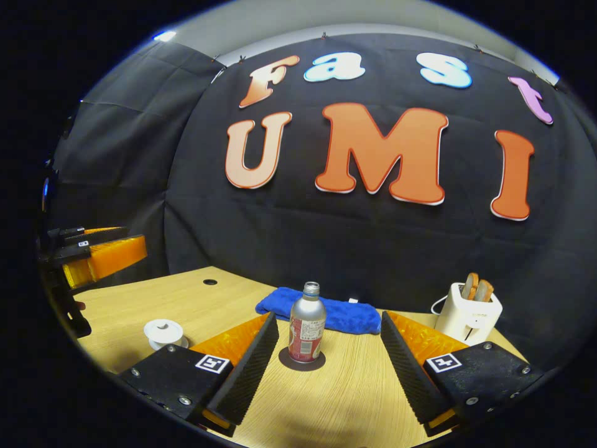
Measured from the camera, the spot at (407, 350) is 2.9 inches away.
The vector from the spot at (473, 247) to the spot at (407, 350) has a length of 19.7 inches.
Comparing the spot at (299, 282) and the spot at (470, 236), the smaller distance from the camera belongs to the spot at (470, 236).
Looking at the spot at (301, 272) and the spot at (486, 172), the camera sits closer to the spot at (486, 172).
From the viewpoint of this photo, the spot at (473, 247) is 14.6 inches away.
